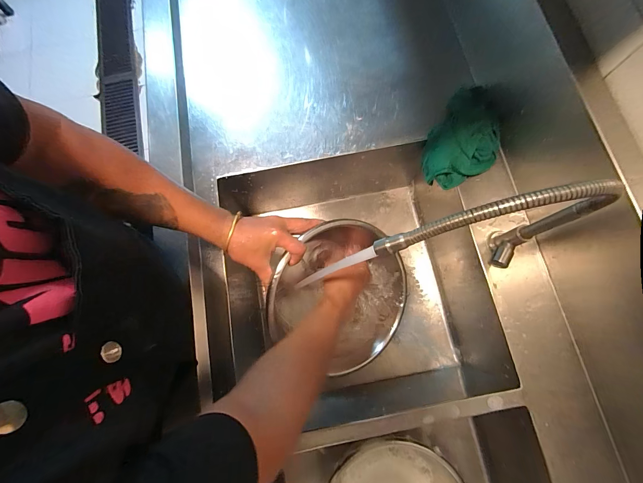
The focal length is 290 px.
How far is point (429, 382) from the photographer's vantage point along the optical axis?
63.4 cm

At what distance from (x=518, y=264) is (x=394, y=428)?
0.337 metres

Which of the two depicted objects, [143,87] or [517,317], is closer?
[517,317]

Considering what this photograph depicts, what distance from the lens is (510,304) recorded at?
1.580ft

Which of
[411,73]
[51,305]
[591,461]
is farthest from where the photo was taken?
[411,73]

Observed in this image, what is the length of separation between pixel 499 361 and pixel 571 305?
18.3 centimetres

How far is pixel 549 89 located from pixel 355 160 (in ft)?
1.121

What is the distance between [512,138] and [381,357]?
0.531m

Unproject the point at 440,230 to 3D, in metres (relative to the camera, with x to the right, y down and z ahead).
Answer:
(0.119, -0.011, 0.292)

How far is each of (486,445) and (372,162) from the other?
0.621m

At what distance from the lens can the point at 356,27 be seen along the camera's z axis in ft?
2.038

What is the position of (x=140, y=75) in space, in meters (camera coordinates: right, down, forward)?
(-0.977, -0.895, 1.576)

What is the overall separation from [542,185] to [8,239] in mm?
737

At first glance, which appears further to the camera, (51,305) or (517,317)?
(517,317)

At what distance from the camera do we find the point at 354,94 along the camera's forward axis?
1.899 feet

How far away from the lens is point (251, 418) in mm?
305

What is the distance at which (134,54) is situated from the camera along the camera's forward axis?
1.591m

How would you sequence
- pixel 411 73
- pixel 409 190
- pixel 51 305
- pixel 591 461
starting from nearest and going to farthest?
pixel 51 305
pixel 591 461
pixel 411 73
pixel 409 190

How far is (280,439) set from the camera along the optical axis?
11.60 inches

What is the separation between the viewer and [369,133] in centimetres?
56.1

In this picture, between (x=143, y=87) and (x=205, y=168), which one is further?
(x=143, y=87)

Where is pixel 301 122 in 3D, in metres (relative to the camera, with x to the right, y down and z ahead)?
(-0.039, -0.234, 0.576)

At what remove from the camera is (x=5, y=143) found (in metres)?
0.248
